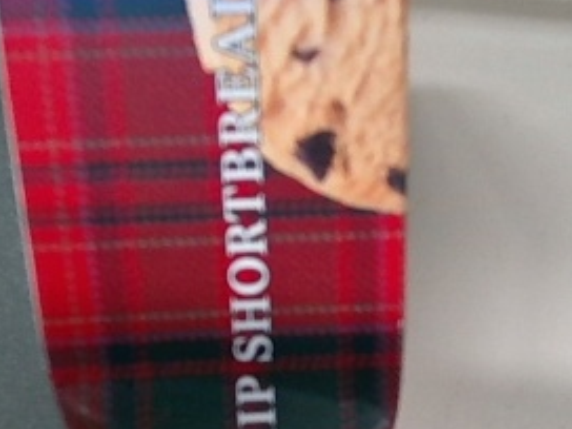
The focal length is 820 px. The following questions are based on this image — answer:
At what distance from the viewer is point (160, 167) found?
83mm

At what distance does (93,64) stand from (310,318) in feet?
0.109

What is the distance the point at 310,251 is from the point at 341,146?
0.011m

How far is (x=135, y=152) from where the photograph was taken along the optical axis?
0.083 metres

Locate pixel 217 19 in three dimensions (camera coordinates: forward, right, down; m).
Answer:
(0.082, -0.007, -0.019)

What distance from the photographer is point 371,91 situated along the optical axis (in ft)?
0.271

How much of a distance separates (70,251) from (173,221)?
1.1 cm

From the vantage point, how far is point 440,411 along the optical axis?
0.213 m

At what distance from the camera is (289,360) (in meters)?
0.085

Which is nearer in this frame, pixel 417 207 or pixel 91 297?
pixel 91 297

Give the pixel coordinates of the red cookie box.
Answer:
[221,333]

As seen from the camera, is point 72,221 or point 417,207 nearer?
point 72,221

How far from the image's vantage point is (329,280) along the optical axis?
0.085 metres

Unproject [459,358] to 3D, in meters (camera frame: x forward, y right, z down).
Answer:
(0.214, 0.046, 0.039)

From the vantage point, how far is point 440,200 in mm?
215

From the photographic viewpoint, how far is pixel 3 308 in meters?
0.220

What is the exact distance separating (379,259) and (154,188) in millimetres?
24
